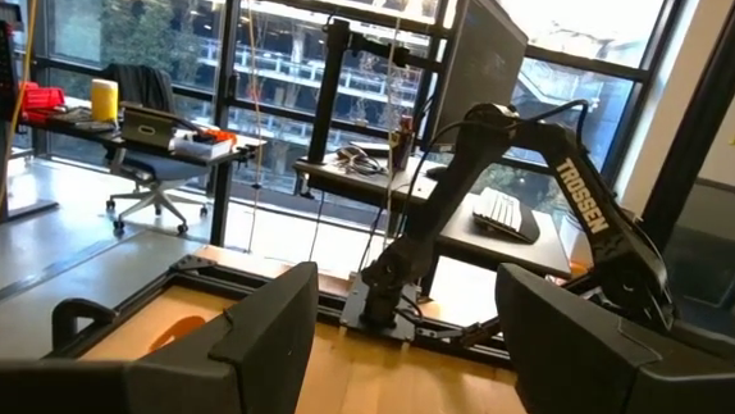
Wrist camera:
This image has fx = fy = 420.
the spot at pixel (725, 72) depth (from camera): 53.2 centimeters
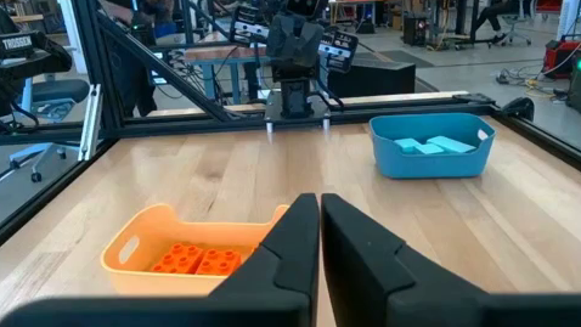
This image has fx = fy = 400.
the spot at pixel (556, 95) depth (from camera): 356.5 centimeters
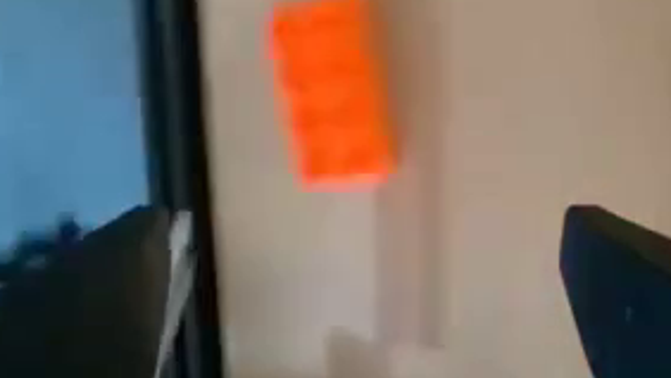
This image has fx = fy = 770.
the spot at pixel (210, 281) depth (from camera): 33.0 centimeters
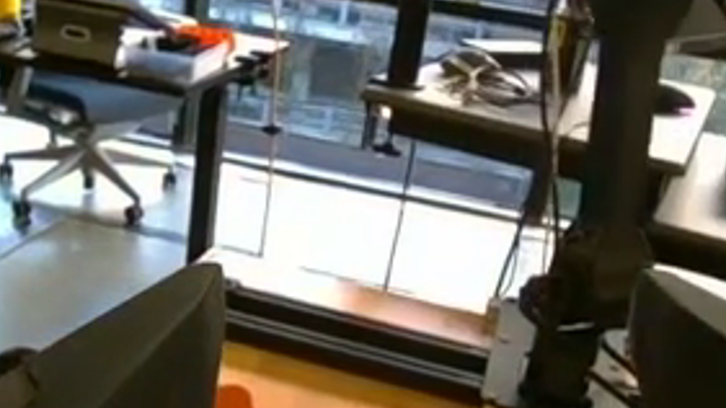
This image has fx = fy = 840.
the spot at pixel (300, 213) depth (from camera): 323.0 centimeters
